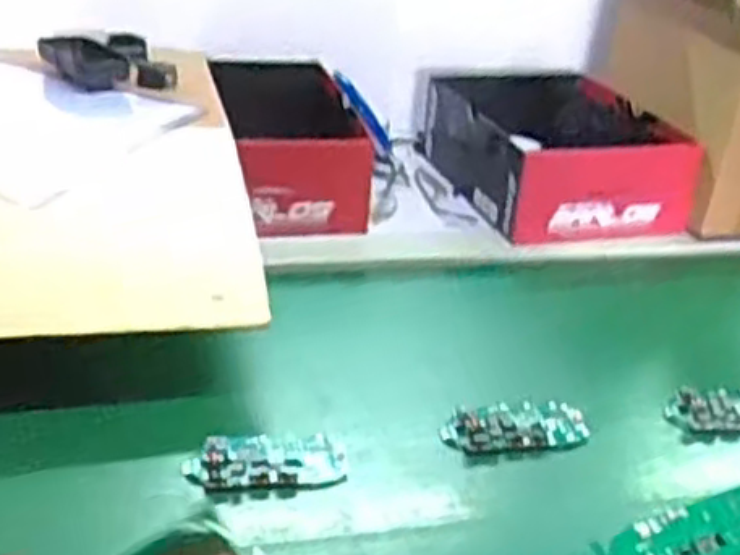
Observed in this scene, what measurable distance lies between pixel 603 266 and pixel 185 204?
0.436 meters

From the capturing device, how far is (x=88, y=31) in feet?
3.335

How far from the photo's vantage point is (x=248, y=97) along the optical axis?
1054 millimetres

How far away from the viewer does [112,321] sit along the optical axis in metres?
0.664

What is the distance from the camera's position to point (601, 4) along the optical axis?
3.661 feet

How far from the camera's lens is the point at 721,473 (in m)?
0.684

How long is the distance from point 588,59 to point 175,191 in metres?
0.577

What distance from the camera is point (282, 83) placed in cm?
105.3

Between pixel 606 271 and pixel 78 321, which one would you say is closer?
pixel 78 321

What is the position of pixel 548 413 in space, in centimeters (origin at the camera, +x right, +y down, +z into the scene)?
(12.5, 9.5, 70.4)

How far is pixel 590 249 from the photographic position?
3.172ft

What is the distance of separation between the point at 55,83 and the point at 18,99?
0.159 ft

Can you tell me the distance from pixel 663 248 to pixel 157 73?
495 millimetres

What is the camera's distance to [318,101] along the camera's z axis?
1055mm

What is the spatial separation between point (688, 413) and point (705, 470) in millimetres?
45

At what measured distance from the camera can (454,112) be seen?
1.051 metres

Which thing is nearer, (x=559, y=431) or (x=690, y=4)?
(x=559, y=431)

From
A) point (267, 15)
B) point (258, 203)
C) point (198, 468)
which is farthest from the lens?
point (267, 15)

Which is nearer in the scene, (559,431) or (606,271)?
(559,431)

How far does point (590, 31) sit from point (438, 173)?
0.813ft

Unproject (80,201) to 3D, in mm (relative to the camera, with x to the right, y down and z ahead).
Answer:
(-204, -53, 730)

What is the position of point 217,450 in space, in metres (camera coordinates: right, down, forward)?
(-0.095, 0.109, 0.635)

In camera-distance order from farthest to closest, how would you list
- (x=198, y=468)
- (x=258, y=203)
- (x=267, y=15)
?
(x=267, y=15) > (x=258, y=203) > (x=198, y=468)
